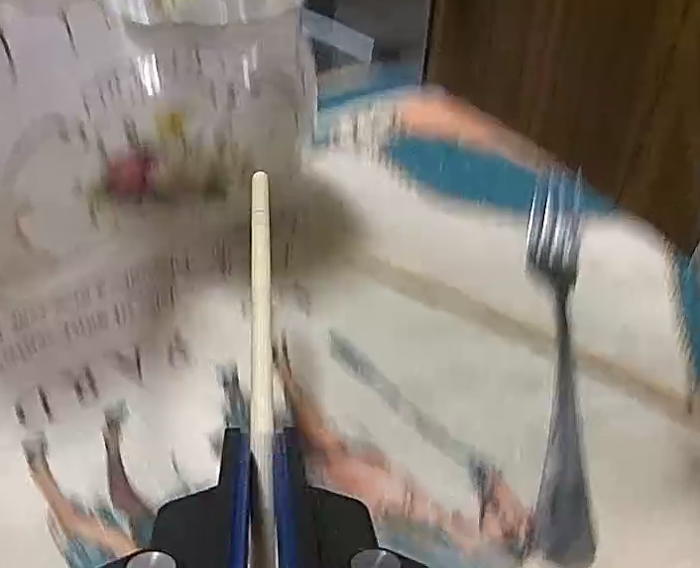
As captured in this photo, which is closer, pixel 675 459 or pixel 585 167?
pixel 675 459

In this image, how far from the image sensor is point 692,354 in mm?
219

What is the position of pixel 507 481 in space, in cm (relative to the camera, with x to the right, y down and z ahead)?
(4.8, 5.7, 17.0)

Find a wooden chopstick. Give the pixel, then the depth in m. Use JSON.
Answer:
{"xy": [260, 287], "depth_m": 0.164}

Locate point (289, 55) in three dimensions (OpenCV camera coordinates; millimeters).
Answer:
(-21, -85, 214)

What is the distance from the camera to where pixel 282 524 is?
3.47 inches

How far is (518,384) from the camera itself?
20.0 cm

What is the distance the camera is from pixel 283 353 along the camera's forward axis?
201 mm

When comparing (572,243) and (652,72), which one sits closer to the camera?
(572,243)

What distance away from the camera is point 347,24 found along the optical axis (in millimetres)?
827

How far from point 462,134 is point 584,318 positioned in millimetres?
150

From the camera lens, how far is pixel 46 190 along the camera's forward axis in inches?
6.91

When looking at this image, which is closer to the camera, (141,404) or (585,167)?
(141,404)

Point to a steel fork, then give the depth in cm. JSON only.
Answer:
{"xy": [562, 367], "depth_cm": 20.8}

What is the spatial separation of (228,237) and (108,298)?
58mm

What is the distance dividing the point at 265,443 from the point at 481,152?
0.244 m

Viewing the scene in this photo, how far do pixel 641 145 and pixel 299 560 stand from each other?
56.6 centimetres

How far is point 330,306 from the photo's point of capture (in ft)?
0.727

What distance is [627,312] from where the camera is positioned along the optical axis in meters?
0.234
